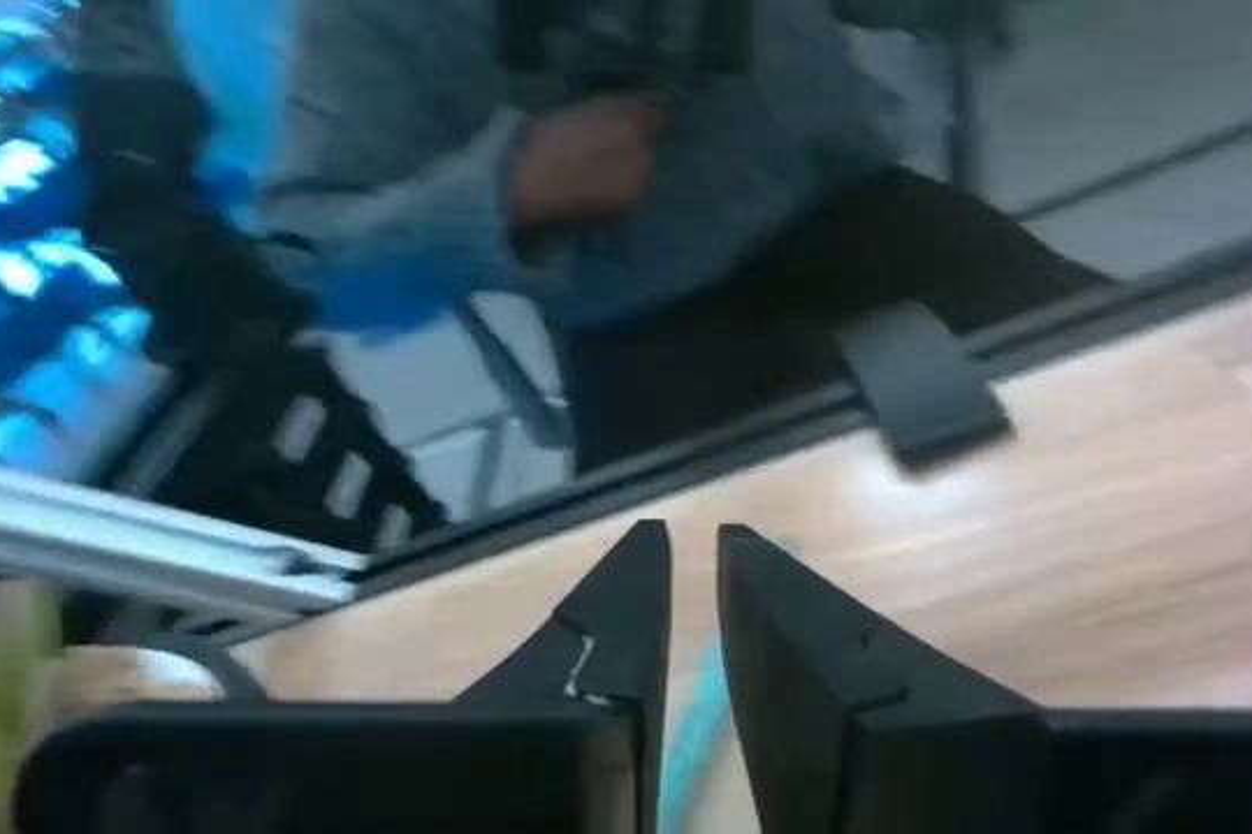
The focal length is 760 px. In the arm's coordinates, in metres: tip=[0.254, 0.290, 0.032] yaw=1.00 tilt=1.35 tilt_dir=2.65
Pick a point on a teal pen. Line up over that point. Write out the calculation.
Teal pen: at (685, 730)
Spot straight below the gripper: (777, 740)
Gap right in the image ≈ -0.017 m
Gap up in the image ≈ 0.006 m
Image right, in the arm's axes = (cos(yaw), sin(yaw)) = (cos(1.00), sin(1.00)) = (0.540, 0.841)
Image up, in the arm's axes = (-sin(yaw), cos(yaw)) = (-0.841, 0.540)
Move = gap right * image right + gap up * image up = -0.017 * (0.540, 0.841) + 0.006 * (-0.841, 0.540) = (-0.014, -0.011) m
Goal = tip + move = (0.254, 0.290) + (-0.014, -0.011) = (0.240, 0.279) m
Length of the move = sqrt((-0.014)^2 + (-0.011)^2) = 0.018 m
Lined up already (within 0.02 m)? 0.018 < 0.02, so yes
